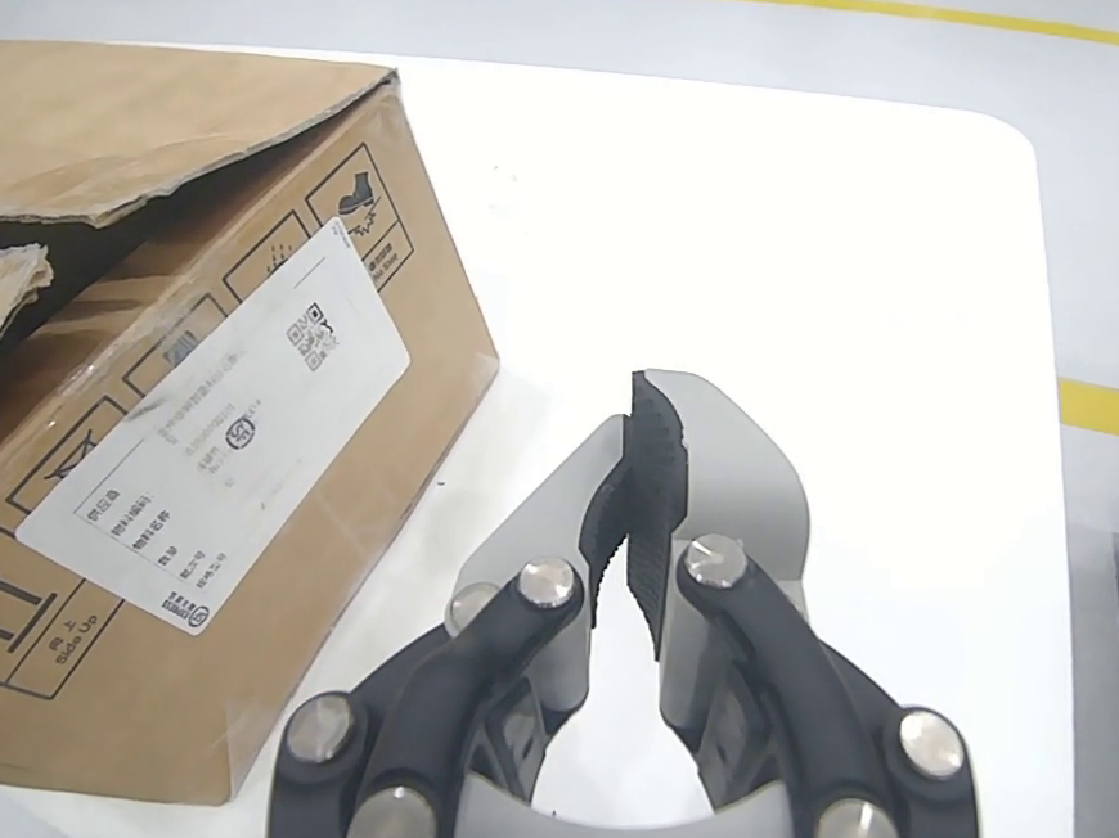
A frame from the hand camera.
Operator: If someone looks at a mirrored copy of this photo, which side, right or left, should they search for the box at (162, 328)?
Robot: Right.
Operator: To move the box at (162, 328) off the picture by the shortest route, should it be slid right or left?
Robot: Left.
